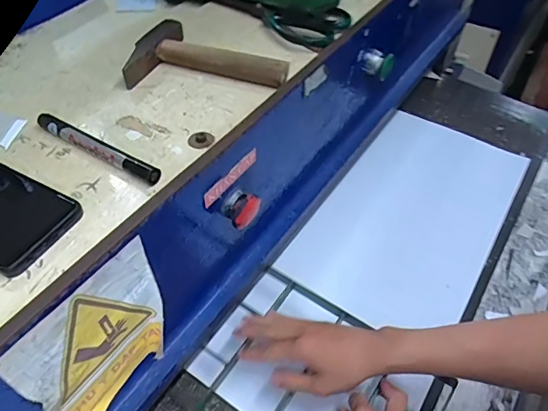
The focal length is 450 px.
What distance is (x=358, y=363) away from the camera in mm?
483

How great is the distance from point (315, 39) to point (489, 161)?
560 mm

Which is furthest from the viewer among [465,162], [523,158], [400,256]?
[400,256]

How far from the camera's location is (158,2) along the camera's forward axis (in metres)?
0.597

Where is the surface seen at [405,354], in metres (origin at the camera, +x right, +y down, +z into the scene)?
(0.138, 0.156, 0.472)

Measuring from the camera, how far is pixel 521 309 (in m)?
0.692

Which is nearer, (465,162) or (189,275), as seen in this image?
(189,275)

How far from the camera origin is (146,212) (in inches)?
14.00

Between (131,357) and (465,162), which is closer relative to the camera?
(131,357)

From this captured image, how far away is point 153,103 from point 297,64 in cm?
16.7

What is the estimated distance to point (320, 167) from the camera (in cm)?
66.5

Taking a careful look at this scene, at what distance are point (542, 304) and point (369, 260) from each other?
1.802ft

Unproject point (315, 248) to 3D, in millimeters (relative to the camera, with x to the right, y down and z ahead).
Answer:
(114, 117, 1238)

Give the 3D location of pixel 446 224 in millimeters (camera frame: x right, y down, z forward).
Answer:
(415, 45, 1082)

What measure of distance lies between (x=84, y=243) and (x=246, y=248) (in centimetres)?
23.1

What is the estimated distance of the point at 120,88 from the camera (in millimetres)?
474

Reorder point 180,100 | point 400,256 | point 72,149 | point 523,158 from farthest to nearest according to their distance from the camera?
point 400,256
point 523,158
point 180,100
point 72,149

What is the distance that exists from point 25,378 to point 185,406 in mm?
292

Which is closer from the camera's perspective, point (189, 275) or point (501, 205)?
point (189, 275)

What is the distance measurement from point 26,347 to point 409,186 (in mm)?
922

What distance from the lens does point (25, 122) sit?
0.437m

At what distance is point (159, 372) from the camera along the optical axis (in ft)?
1.521

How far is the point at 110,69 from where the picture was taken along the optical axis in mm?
501
